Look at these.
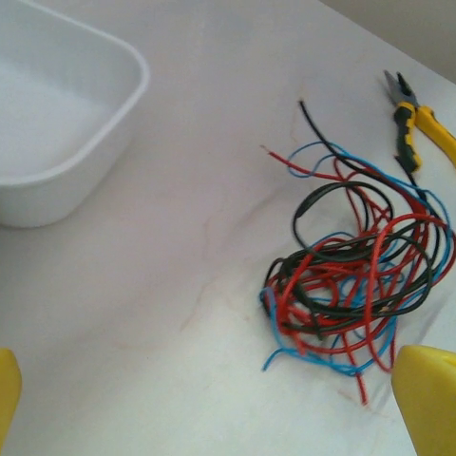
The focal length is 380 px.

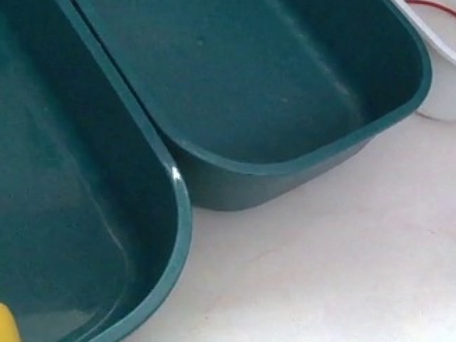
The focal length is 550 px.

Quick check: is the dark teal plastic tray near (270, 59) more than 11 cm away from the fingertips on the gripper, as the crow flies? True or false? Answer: True
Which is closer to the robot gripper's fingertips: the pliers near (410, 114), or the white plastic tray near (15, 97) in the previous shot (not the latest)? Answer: The white plastic tray
